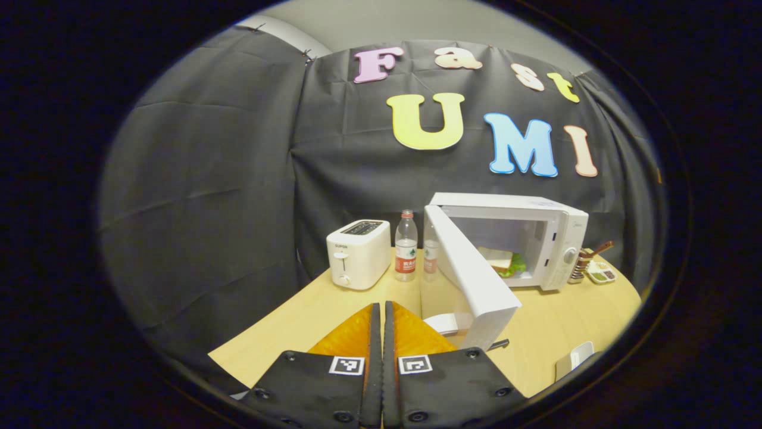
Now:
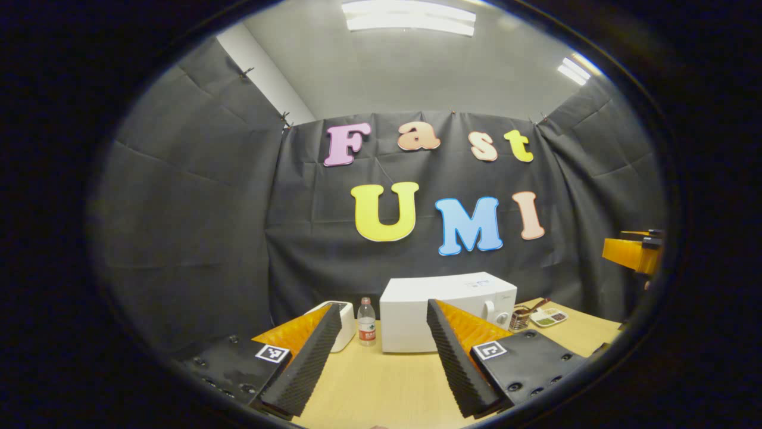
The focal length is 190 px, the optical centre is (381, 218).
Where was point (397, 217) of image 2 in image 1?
[441, 125]
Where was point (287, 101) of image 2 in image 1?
[306, 44]
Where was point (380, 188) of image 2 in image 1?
[420, 97]
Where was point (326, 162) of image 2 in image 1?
[357, 79]
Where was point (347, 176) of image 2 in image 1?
[381, 90]
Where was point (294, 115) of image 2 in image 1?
[317, 52]
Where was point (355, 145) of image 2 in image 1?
[387, 64]
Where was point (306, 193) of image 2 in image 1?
[336, 108]
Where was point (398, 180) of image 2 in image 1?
[440, 91]
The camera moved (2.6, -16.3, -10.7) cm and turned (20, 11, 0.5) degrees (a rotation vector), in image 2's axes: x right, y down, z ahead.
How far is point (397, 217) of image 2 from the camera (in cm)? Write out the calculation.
In image 1: (441, 125)
Lens distortion: too large to triangulate
Estimated depth ≈ 95.8 cm
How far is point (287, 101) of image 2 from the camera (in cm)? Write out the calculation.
In image 1: (306, 44)
Lens distortion: too large to triangulate
Estimated depth ≈ 190.5 cm
